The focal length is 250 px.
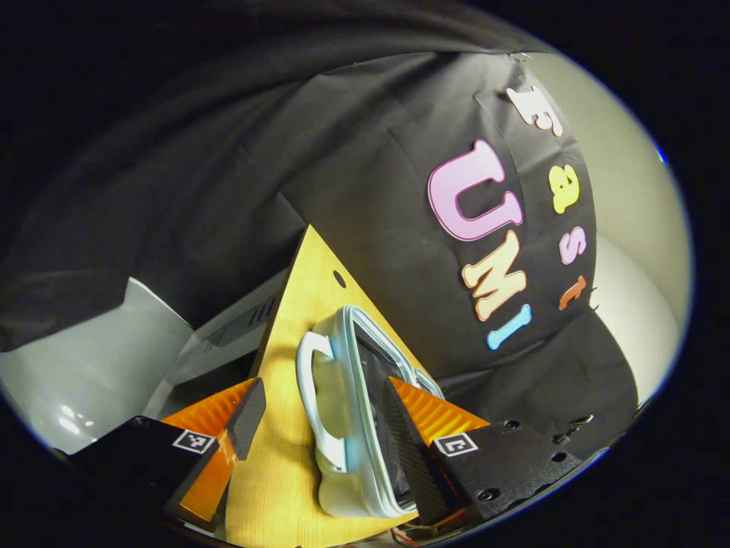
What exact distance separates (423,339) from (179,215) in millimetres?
952

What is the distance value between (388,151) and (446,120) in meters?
0.205

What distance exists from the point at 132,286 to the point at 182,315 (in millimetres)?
246

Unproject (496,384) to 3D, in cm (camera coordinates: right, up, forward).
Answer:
(74.6, -65.9, 105.4)

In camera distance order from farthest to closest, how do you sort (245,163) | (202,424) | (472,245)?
(472,245) → (245,163) → (202,424)

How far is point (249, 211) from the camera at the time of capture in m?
0.584

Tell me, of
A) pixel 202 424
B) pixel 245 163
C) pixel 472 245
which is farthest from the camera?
pixel 472 245

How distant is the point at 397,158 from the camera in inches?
22.32

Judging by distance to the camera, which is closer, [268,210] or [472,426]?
[472,426]

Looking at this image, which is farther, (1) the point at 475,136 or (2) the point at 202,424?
(1) the point at 475,136

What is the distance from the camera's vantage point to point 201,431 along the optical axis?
61 millimetres

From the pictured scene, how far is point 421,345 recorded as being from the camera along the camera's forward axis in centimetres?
90.5

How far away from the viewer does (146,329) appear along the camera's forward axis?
61.5 cm

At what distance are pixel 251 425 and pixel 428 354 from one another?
0.947 metres

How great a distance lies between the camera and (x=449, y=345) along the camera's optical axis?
0.914 metres

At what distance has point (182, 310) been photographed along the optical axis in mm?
705

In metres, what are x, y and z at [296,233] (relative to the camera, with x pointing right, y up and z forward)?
(-0.190, 0.131, 0.652)

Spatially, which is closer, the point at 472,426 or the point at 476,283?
the point at 472,426

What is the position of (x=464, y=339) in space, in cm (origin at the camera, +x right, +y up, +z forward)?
(41.4, -29.1, 90.0)

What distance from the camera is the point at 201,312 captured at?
723 millimetres

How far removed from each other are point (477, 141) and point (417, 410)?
73.5 cm

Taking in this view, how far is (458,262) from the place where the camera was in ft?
2.464

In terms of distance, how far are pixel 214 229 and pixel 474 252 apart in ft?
2.603
